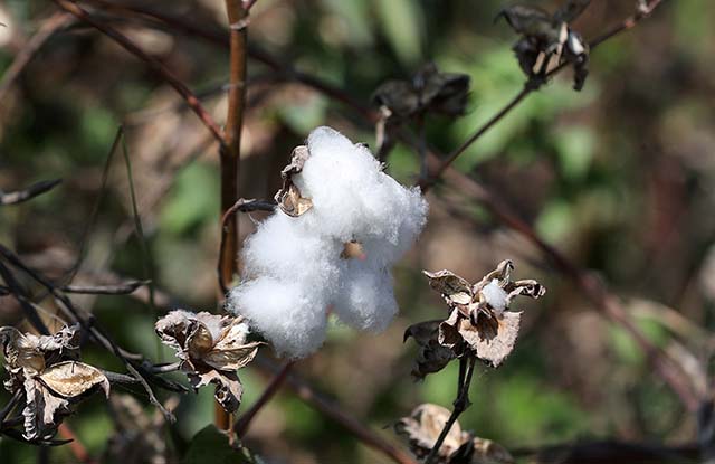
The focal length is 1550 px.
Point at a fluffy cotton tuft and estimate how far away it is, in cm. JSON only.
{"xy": [318, 244], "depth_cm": 54.7}
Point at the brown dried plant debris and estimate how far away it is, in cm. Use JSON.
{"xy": [472, 319], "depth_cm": 54.7}
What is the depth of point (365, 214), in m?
0.540
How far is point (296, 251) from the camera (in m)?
0.546
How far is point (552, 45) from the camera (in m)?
0.641
